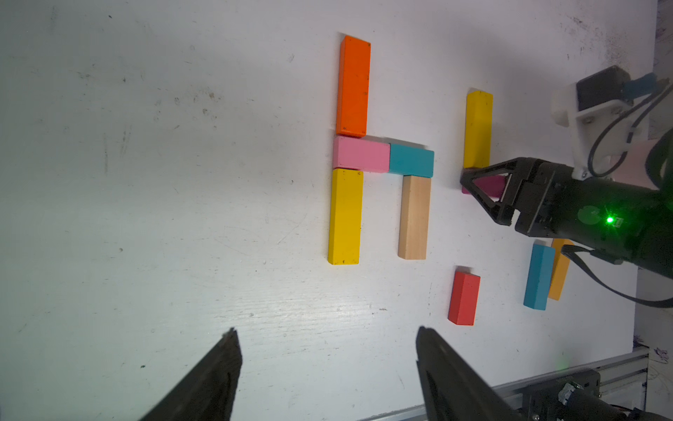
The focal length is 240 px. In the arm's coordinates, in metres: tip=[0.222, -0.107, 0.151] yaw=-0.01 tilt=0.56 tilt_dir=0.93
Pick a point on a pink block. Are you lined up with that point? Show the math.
Pink block: pixel (358, 154)
Where the gripper would land: (282, 260)
Error right in the picture ≈ 0.073 m
Error up in the picture ≈ 0.098 m
Picture right, in the arm's axes = (cos(yaw), sin(yaw)) = (cos(-0.01), sin(-0.01)) = (1.000, -0.010)
Picture up, in the arm's axes = (-sin(yaw), cos(yaw)) = (0.010, 1.000)
Move = error right × picture right + error up × picture up = 0.073 × (1.000, -0.010) + 0.098 × (0.010, 1.000) = (0.074, 0.097) m
Goal = tip + move = (0.222, -0.107) + (0.074, 0.097) = (0.296, -0.010) m
Distance to move = √(0.074² + 0.097²) = 0.122 m
Lined up (within 0.02 m)? 0.122 ≥ 0.02, so no
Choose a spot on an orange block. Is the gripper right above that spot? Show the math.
Orange block: pixel (356, 48)
Where the gripper would land: (282, 260)
Error right in the picture ≈ 0.071 m
Error up in the picture ≈ 0.194 m
Picture right, in the arm's axes = (cos(yaw), sin(yaw)) = (cos(-0.01), sin(-0.01)) = (1.000, -0.010)
Picture up, in the arm's axes = (-sin(yaw), cos(yaw)) = (0.010, 1.000)
Move = error right × picture right + error up × picture up = 0.071 × (1.000, -0.010) + 0.194 × (0.010, 1.000) = (0.073, 0.193) m
Goal = tip + move = (0.222, -0.107) + (0.073, 0.193) = (0.295, 0.086) m
Distance to move = √(0.073² + 0.193²) = 0.206 m
Lined up (within 0.02 m)? 0.206 ≥ 0.02, so no
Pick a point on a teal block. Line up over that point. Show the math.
Teal block: pixel (412, 161)
Where the gripper would land: (282, 260)
Error right in the picture ≈ 0.138 m
Error up in the picture ≈ 0.093 m
Picture right, in the arm's axes = (cos(yaw), sin(yaw)) = (cos(-0.01), sin(-0.01)) = (1.000, -0.010)
Picture up, in the arm's axes = (-sin(yaw), cos(yaw)) = (0.010, 1.000)
Move = error right × picture right + error up × picture up = 0.138 × (1.000, -0.010) + 0.093 × (0.010, 1.000) = (0.139, 0.092) m
Goal = tip + move = (0.222, -0.107) + (0.139, 0.092) = (0.361, -0.015) m
Distance to move = √(0.139² + 0.092²) = 0.167 m
Already lined up (within 0.02 m)? 0.167 ≥ 0.02, so no
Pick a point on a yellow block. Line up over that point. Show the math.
Yellow block: pixel (347, 179)
Where the gripper would land: (282, 260)
Error right in the picture ≈ 0.060 m
Error up in the picture ≈ 0.074 m
Picture right, in the arm's axes = (cos(yaw), sin(yaw)) = (cos(-0.01), sin(-0.01)) = (1.000, -0.010)
Picture up, in the arm's axes = (-sin(yaw), cos(yaw)) = (0.010, 1.000)
Move = error right × picture right + error up × picture up = 0.060 × (1.000, -0.010) + 0.074 × (0.010, 1.000) = (0.061, 0.073) m
Goal = tip + move = (0.222, -0.107) + (0.061, 0.073) = (0.283, -0.034) m
Distance to move = √(0.061² + 0.073²) = 0.095 m
Already lined up (within 0.02 m)? 0.095 ≥ 0.02, so no
